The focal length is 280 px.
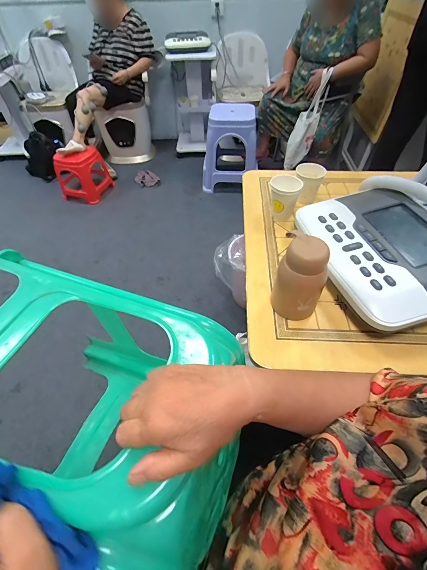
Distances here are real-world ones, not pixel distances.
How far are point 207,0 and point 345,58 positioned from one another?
38.55 inches

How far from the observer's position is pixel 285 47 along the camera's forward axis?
161.1 cm

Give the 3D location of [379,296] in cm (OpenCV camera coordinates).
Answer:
(25.7, 1.8, 43.5)

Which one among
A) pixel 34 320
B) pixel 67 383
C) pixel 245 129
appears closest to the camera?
pixel 34 320

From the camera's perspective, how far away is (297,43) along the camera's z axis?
1.475m

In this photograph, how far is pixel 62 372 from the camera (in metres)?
1.156

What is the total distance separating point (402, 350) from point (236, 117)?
1.663 m

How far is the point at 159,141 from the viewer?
247.1 cm

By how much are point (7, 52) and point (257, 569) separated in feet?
9.011

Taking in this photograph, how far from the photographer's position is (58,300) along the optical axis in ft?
1.350

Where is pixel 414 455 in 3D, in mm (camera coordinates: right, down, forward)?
(152, 129, 213)

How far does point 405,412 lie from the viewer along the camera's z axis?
234 millimetres

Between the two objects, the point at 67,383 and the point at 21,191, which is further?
the point at 21,191

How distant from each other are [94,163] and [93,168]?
2.67 inches

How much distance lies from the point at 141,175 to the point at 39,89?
942 millimetres

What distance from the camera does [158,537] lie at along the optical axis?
25.6cm

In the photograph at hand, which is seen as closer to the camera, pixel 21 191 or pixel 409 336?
pixel 409 336

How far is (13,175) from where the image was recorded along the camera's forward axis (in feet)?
7.055

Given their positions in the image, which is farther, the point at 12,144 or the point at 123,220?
the point at 12,144

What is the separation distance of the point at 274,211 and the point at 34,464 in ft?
3.678

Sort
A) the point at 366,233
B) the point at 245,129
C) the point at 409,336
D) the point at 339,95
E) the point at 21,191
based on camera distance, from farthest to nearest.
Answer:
1. the point at 21,191
2. the point at 245,129
3. the point at 339,95
4. the point at 366,233
5. the point at 409,336

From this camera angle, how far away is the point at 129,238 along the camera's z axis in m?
1.648

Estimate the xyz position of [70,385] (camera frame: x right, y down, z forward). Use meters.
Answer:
(-0.569, 0.399, 1.123)
